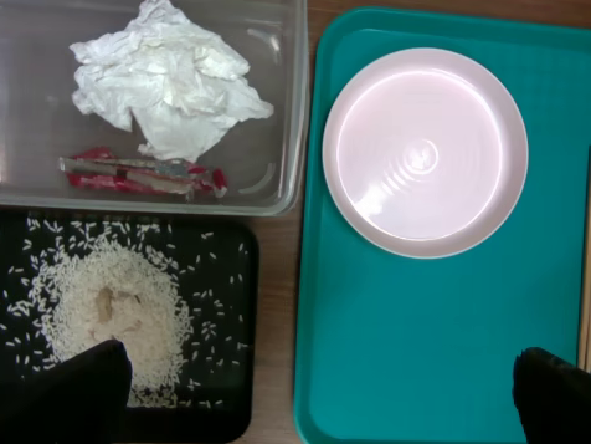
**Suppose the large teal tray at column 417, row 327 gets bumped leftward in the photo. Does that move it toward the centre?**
yes

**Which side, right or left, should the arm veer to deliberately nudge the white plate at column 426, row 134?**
right

